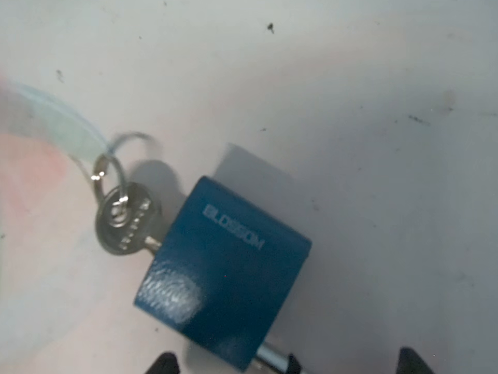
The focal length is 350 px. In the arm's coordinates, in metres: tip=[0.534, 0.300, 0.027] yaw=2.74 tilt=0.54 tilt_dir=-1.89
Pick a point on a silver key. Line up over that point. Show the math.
Silver key: pixel (129, 222)
Where the gripper would land: (279, 360)
Gap right in the image: about -0.044 m
Gap up in the image: about 0.037 m
Image right, in the arm's axes = (cos(yaw), sin(yaw)) = (cos(2.74), sin(2.74)) = (-0.920, 0.391)
Image up, in the arm's axes = (-sin(yaw), cos(yaw)) = (-0.391, -0.920)
Move = gap right * image right + gap up * image up = -0.044 * (-0.920, 0.391) + 0.037 * (-0.391, -0.920) = (0.026, -0.051) m
Target = tip + move = (0.534, 0.300) + (0.026, -0.051) = (0.560, 0.249) m
Distance to move = sqrt(0.026^2 + (-0.051)^2) = 0.057 m
Lined up to begin with (within 0.02 m)? 0.057 >= 0.02, so no
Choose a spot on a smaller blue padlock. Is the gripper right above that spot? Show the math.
Smaller blue padlock: pixel (229, 254)
Where the gripper would land: (279, 360)
Gap right in the image: about -0.012 m
Gap up in the image: about 0.030 m
Image right, in the arm's axes = (cos(yaw), sin(yaw)) = (cos(2.74), sin(2.74)) = (-0.920, 0.391)
Image up, in the arm's axes = (-sin(yaw), cos(yaw)) = (-0.391, -0.920)
Move = gap right * image right + gap up * image up = -0.012 * (-0.920, 0.391) + 0.030 * (-0.391, -0.920) = (-0.001, -0.032) m
Target = tip + move = (0.534, 0.300) + (-0.001, -0.032) = (0.533, 0.268) m
Distance to move = sqrt((-0.001)^2 + (-0.032)^2) = 0.032 m
Lined up (within 0.02 m)? 0.032 >= 0.02, so no
